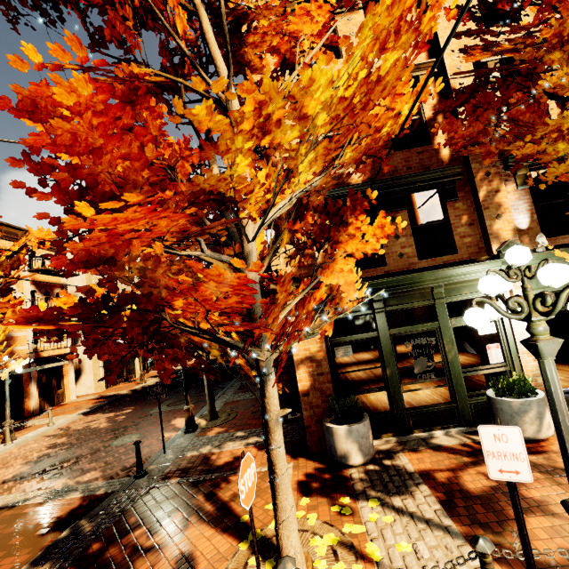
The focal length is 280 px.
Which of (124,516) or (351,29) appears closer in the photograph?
(124,516)

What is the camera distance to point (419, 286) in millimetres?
7070

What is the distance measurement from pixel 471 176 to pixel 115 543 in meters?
10.9

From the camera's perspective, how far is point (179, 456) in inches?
313

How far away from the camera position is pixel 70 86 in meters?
1.35

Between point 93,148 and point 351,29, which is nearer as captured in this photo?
point 93,148

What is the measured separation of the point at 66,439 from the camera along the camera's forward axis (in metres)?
11.8

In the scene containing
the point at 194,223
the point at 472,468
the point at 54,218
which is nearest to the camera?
the point at 54,218

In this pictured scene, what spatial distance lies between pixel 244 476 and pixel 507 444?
249 cm

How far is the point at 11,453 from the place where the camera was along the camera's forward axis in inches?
438

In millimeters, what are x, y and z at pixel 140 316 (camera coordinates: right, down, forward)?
(-970, 218, 1910)

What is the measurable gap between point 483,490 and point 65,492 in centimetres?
942

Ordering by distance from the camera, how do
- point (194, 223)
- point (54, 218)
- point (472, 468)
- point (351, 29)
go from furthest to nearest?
point (351, 29) > point (472, 468) > point (194, 223) > point (54, 218)

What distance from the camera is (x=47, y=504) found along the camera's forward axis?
682cm

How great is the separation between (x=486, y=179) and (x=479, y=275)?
96.0 inches

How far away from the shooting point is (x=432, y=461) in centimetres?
577

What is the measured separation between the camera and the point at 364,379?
12734 millimetres

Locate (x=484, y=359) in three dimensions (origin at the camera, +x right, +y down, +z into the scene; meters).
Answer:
(5.75, 2.15, 8.16)

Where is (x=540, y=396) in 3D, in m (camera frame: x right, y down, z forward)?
(5.26, 2.31, 5.85)

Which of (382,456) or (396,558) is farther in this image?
(382,456)

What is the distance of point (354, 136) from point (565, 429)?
395cm

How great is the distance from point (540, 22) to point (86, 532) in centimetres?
1341

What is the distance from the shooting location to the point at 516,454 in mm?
2600
